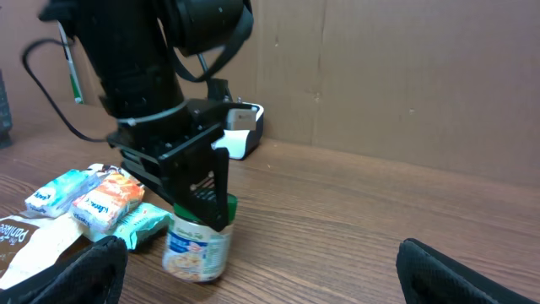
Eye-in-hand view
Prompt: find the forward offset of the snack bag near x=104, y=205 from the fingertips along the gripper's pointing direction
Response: around 19.4 centimetres

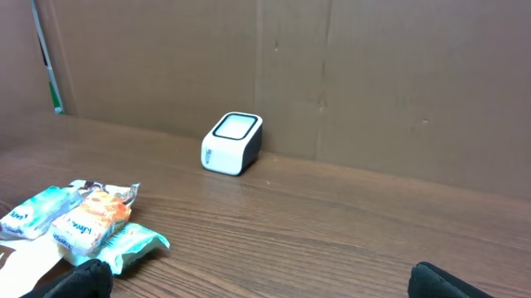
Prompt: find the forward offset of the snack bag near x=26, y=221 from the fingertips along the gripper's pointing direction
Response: around 20.7 centimetres

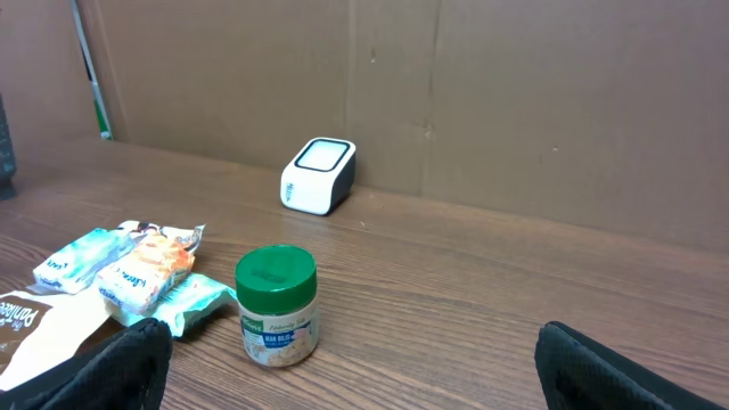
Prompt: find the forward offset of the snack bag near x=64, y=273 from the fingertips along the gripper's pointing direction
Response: around 20.5 centimetres

